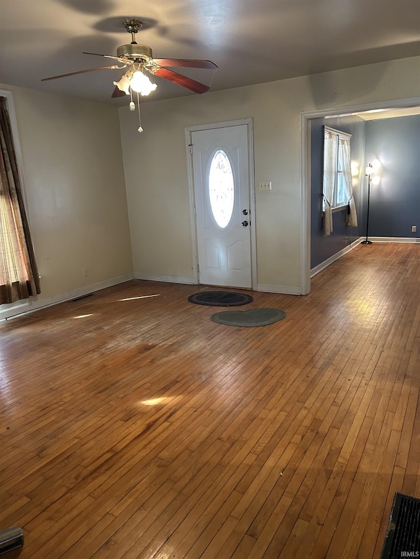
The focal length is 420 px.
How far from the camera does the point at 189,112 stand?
5758mm

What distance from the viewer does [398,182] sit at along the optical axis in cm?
892

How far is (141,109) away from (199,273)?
2548 millimetres

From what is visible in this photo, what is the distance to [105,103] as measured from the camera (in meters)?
5.98

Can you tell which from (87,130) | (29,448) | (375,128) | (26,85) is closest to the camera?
(29,448)

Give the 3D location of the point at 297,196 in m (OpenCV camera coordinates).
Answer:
(1.09, -1.03, 5.25)

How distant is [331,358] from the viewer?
352 centimetres

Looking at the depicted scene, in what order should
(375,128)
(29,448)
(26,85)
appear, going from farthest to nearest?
(375,128) > (26,85) > (29,448)

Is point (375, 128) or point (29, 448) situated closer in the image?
point (29, 448)

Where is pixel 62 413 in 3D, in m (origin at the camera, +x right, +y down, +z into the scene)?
(-1.01, 0.92, 2.88)

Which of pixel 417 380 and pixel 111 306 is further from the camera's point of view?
pixel 111 306

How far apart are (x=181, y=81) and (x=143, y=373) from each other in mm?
2349

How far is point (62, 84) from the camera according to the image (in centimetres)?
478

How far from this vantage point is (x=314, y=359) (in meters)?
3.51

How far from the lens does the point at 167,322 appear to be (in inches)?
184

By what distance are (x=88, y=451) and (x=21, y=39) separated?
313 centimetres

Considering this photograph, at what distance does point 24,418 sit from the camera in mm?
2834

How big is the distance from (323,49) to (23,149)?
349cm

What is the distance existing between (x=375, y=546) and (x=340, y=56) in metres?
4.14

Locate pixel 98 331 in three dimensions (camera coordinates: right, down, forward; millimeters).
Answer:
(-1184, 559, 4469)

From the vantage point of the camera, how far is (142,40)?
3.52 metres

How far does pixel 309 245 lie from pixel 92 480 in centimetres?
405

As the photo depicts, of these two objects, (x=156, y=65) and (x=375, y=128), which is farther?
(x=375, y=128)
